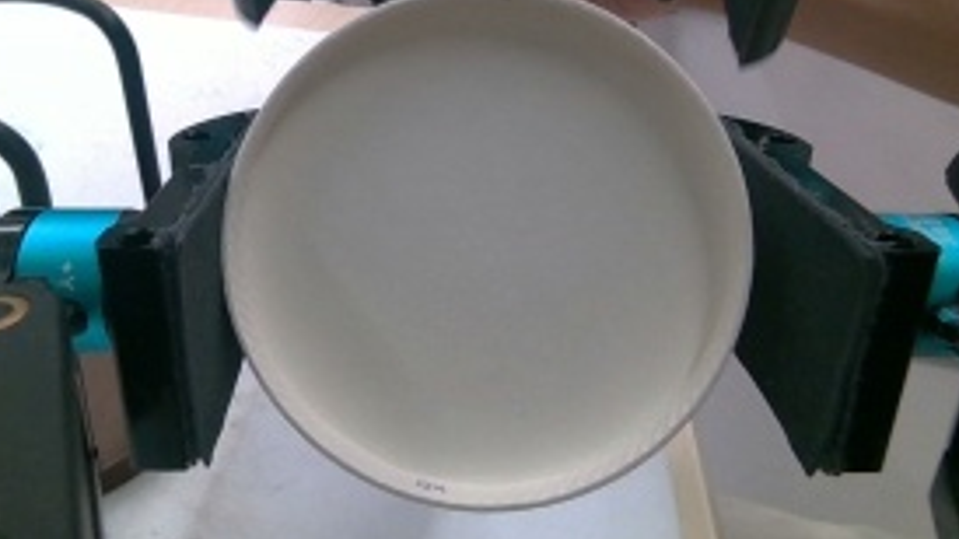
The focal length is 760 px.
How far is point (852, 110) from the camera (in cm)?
204.5
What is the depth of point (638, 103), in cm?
8.2
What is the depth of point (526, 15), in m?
0.084
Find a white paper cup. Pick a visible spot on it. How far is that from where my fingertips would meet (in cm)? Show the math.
Where the fingertips would meet: at (478, 211), depth ≈ 11.4 cm
White paper cup: at (488, 236), depth ≈ 8.1 cm
Ahead = object depth - fingertip depth = 8.1 - 11.4 = -3.3 cm
Right of the fingertips ≈ -0.2 cm
Down from the fingertips ≈ 0.1 cm
Total distance = √(ahead² + right² + down²) = √((-3.3)² + (-0.2)² + 0.1²) = 3.3 cm
